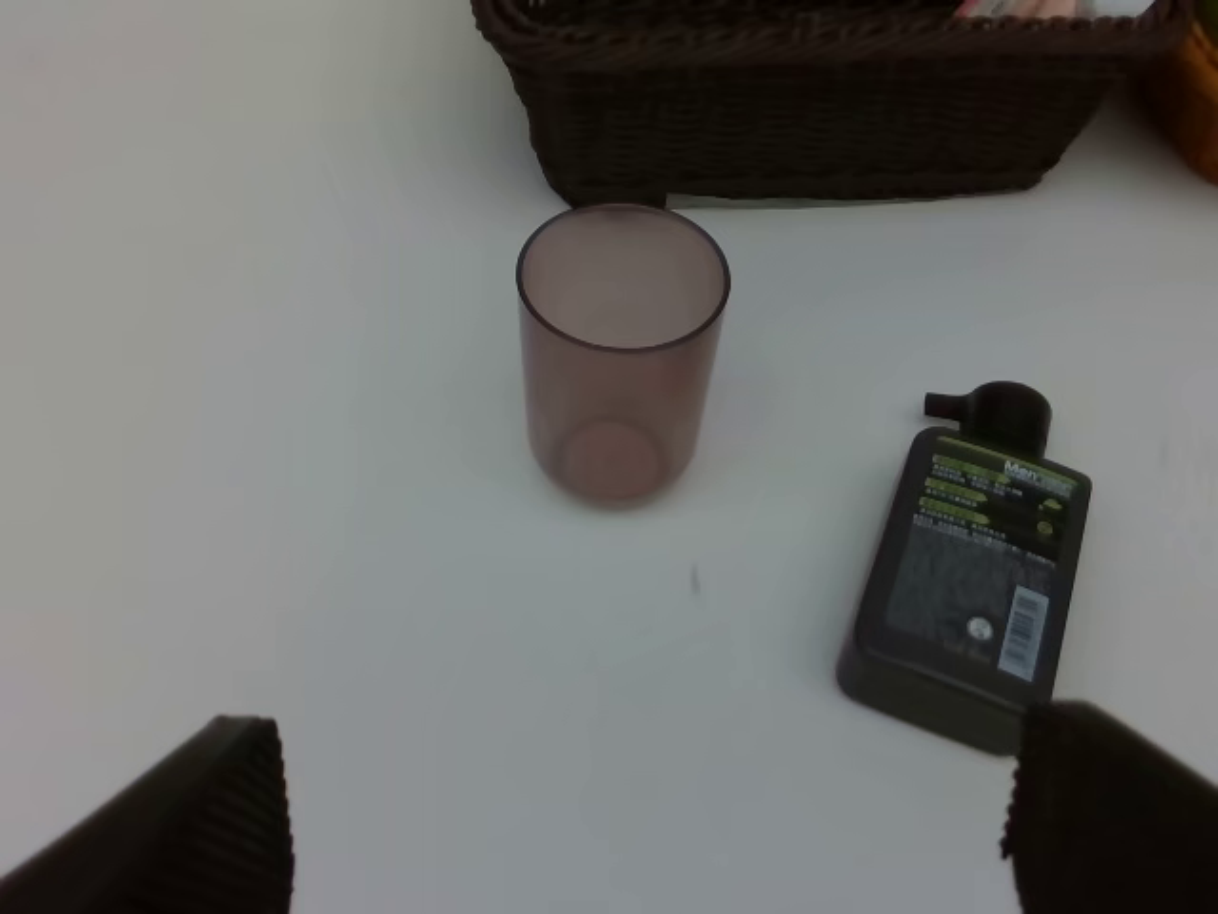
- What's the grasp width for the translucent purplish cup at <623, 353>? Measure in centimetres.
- roughly 6.5 cm
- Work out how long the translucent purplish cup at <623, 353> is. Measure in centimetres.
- roughly 10.9 cm
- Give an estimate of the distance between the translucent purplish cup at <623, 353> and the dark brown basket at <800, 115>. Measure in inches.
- roughly 7.3 in
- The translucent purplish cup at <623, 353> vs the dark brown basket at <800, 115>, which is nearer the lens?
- the translucent purplish cup
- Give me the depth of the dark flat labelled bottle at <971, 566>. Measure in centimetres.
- roughly 38.9 cm
